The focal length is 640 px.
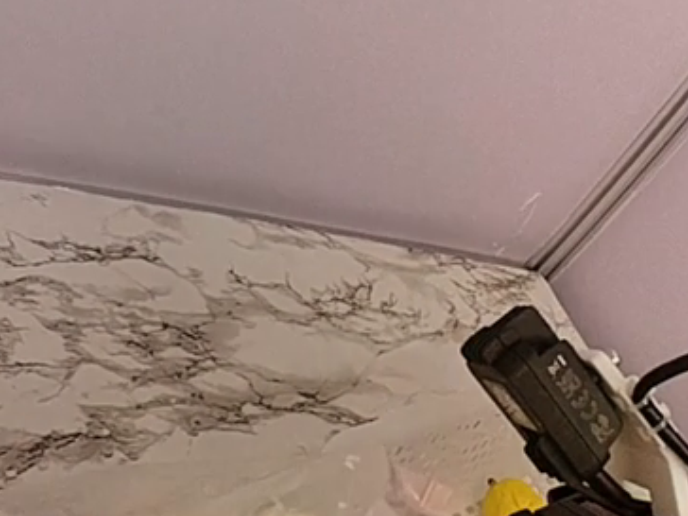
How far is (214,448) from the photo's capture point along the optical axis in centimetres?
38.7

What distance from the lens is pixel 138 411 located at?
0.38m

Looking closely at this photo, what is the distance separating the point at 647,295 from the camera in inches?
28.98

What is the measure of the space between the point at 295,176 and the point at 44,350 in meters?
0.30

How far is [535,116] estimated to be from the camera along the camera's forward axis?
0.65m

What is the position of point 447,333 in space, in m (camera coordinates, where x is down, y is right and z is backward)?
(0.073, 0.100, -0.611)

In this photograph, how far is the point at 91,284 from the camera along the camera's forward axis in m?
0.43

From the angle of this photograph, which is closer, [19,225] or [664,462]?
[664,462]

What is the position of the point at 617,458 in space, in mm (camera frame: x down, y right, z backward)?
(61, 85, -179)

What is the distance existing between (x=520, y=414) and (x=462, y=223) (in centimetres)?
56.6

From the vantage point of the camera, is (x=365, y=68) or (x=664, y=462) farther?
(x=365, y=68)

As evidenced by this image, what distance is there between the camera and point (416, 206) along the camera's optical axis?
2.248 feet

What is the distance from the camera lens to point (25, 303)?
0.39 m

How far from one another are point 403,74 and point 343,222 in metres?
0.18

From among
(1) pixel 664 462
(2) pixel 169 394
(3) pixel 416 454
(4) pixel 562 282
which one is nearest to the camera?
(1) pixel 664 462

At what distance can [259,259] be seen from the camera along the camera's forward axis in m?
0.55

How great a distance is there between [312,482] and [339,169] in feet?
1.02

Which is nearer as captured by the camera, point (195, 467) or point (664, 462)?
point (664, 462)

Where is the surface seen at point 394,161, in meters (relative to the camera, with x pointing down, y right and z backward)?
(-0.095, 0.050, -0.628)

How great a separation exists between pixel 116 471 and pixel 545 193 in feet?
1.94

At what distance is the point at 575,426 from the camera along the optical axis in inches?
6.70

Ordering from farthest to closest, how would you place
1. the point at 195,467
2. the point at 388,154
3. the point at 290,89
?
1. the point at 388,154
2. the point at 290,89
3. the point at 195,467

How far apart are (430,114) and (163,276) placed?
29.5cm
